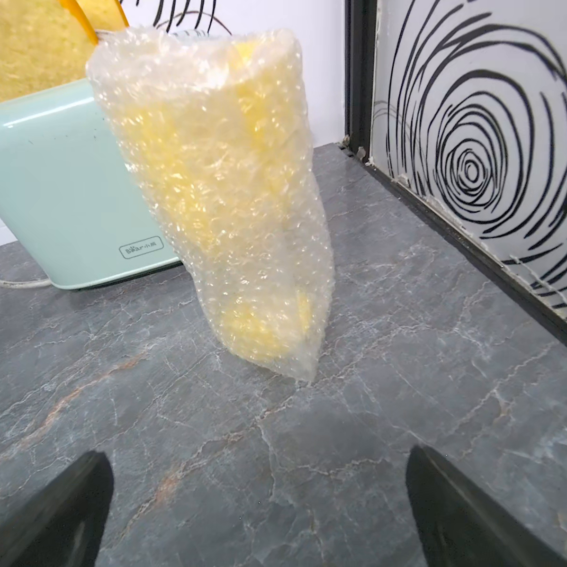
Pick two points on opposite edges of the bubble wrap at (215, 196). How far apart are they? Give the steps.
True span: about 17.0 cm
Endpoints: (190, 37), (240, 356)
Span in pixels = sqrt((240 - 190)^2 + (356 - 37)^2) = 323 px
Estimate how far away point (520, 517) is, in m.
0.148
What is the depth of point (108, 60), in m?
0.130
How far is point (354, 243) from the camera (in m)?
0.309
